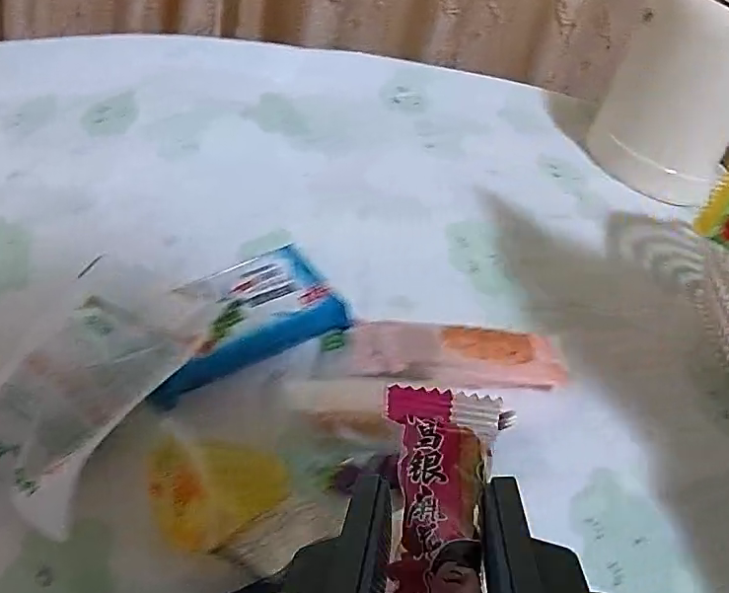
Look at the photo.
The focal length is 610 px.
What's the extra depth of the spot at pixel (156, 44) beyond the spot at pixel (376, 293)? Tell me briefly.
Answer:
The spot at pixel (156, 44) is farther by 13.1 cm.
What's the extra depth of the spot at pixel (602, 193) beyond the spot at pixel (284, 301)? Tell me briefly.
Answer:
The spot at pixel (602, 193) is farther by 19.4 cm.
What's the extra depth of the spot at pixel (30, 126) beyond the spot at pixel (599, 532)? Tell me briefly.
Answer:
The spot at pixel (30, 126) is farther by 15.6 cm.
